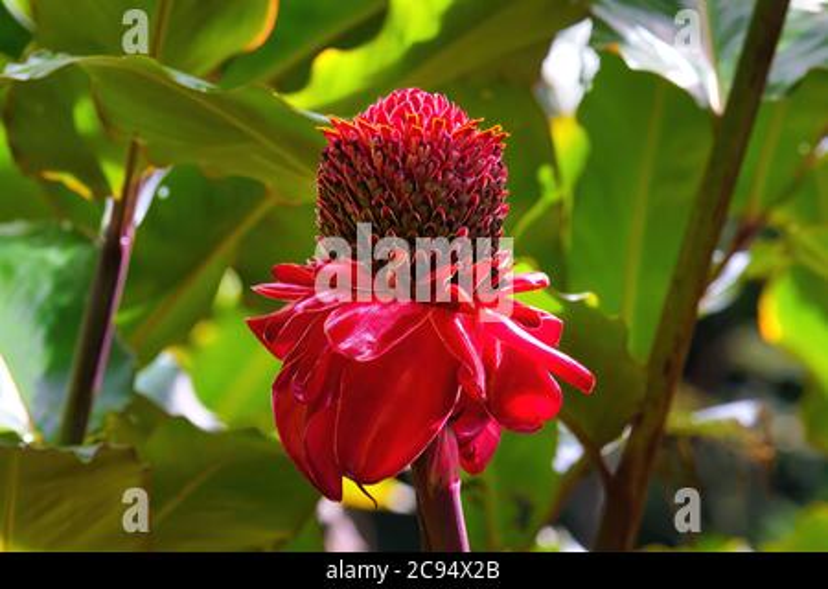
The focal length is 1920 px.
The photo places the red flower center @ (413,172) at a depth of 26.9in.
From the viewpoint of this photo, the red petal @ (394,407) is 24.6in away.
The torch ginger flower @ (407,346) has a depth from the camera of 25.1in.
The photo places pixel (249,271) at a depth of 37.2in.
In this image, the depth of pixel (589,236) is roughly 37.5in.
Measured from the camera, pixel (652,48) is 34.3in away.
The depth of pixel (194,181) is 36.4in.
